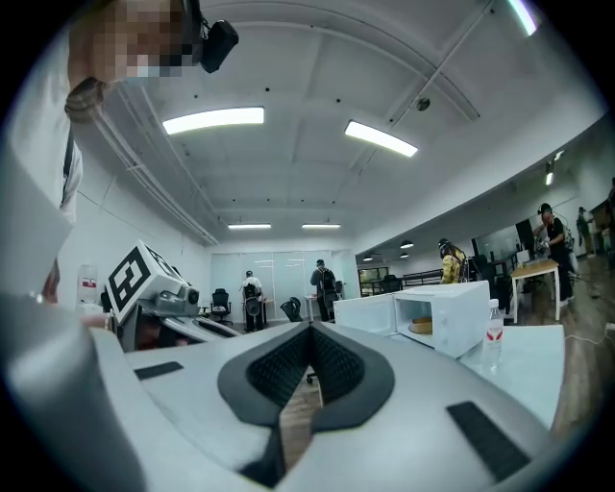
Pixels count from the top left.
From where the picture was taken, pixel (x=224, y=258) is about 450 centimetres away.
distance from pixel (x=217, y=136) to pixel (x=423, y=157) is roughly 421 centimetres
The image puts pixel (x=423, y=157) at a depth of 242 centimetres.
